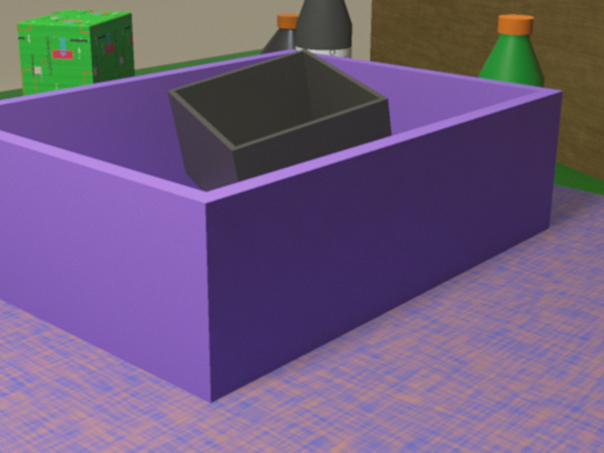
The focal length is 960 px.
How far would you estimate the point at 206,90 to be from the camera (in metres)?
0.818

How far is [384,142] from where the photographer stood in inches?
24.72

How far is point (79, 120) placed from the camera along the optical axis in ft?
2.575

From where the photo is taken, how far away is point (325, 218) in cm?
58.9

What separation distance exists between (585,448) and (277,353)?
0.185 meters

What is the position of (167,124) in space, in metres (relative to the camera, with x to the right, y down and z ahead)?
(-0.120, -0.091, 0.857)

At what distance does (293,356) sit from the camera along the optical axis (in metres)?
0.596

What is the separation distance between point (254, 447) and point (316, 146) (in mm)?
282

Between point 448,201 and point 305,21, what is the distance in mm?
378

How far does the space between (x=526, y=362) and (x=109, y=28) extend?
0.474 m

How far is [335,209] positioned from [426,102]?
30.5cm

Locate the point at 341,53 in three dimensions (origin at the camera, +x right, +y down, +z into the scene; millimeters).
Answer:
(41, -181, 1008)

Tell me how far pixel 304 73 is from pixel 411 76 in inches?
3.89

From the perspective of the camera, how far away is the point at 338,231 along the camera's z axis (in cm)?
60.2

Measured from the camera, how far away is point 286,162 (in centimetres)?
71.7

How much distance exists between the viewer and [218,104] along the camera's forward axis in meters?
0.829

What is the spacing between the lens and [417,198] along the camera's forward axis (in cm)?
66.2

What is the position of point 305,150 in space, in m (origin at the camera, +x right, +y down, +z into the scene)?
(0.002, -0.057, 0.720)
